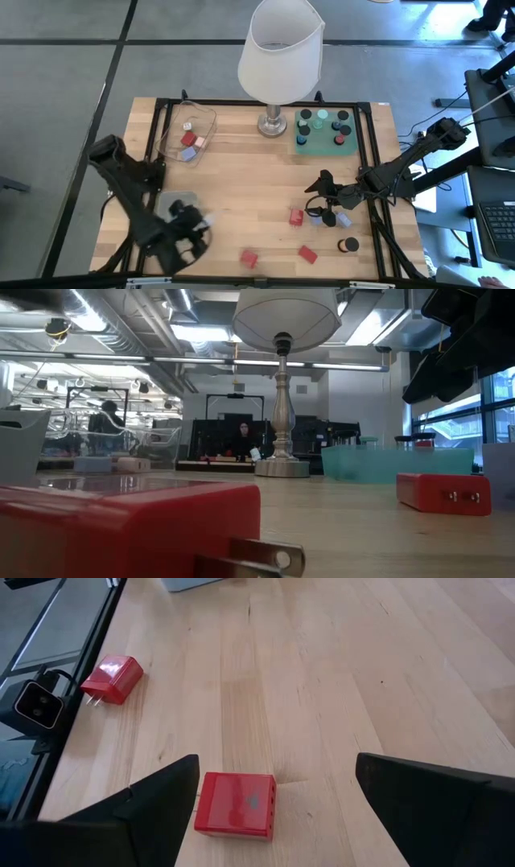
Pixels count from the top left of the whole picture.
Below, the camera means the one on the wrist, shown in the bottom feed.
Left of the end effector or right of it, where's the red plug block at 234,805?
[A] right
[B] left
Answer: [B] left
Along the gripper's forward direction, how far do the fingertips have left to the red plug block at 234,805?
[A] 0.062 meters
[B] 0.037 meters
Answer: [A] 0.062 meters
